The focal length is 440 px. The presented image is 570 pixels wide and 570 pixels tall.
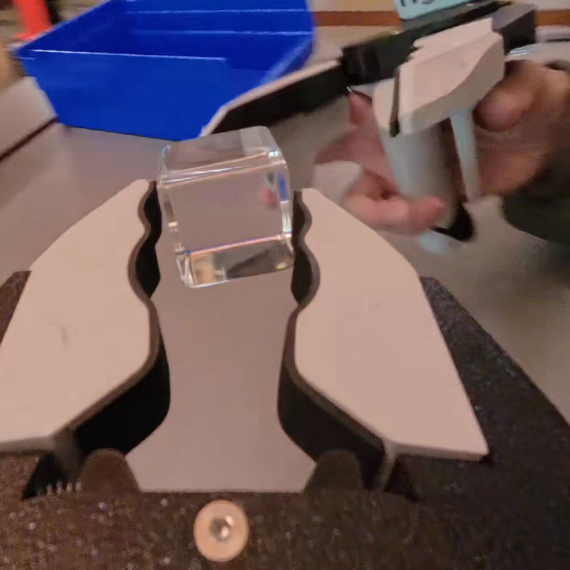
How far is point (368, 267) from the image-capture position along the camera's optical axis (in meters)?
0.10

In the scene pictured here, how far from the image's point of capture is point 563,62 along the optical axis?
25.7cm

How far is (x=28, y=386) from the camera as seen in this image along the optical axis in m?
0.07

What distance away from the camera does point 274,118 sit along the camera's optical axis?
187mm

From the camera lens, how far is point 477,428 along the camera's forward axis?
0.235ft

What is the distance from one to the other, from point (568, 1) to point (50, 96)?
68.7 centimetres

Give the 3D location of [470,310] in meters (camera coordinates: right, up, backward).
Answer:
(0.114, -0.011, -0.308)

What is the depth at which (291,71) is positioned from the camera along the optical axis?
476mm

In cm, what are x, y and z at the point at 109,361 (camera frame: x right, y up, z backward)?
(-3.0, -1.2, -7.2)

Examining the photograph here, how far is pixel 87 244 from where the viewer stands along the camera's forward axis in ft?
0.31

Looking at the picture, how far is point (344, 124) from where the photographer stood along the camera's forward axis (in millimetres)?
223

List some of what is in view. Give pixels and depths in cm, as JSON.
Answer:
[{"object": "silver hex screw", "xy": [221, 529], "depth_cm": 5.5}]
